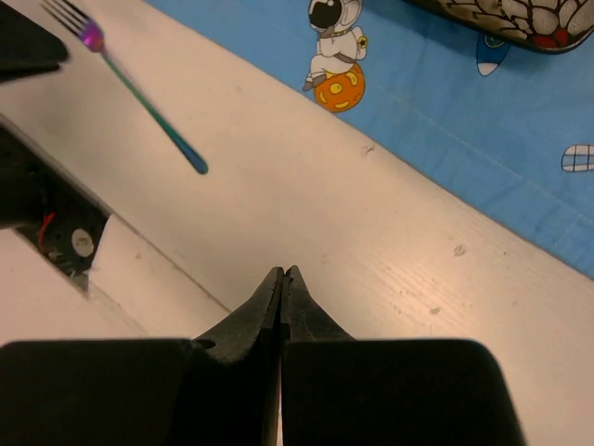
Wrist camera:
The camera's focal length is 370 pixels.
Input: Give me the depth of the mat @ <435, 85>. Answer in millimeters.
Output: 225 mm.
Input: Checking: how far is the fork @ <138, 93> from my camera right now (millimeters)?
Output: 319 mm.
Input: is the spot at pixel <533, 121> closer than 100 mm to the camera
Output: Nope.
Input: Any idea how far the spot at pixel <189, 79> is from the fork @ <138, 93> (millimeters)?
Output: 57 mm.
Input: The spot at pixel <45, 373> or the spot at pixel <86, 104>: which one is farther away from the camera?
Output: The spot at pixel <86, 104>.
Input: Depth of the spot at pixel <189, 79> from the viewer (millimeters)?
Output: 296 mm.
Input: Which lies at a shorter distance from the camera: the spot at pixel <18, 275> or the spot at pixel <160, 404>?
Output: The spot at pixel <160, 404>.
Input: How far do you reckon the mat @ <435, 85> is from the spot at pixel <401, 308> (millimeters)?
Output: 152 mm.
